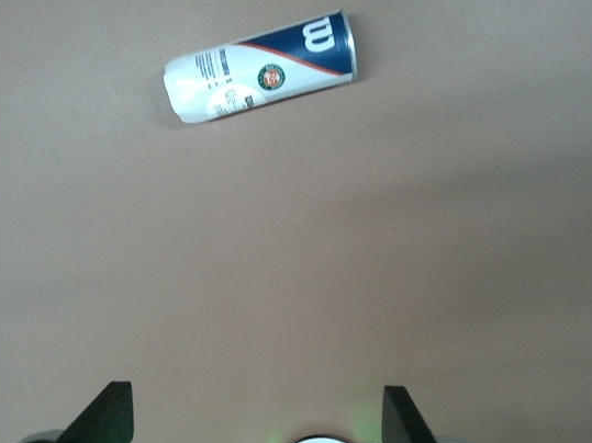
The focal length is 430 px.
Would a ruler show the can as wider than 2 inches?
yep

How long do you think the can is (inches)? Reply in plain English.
Probably 8.2 inches.

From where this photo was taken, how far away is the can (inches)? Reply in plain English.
17.9 inches or so.

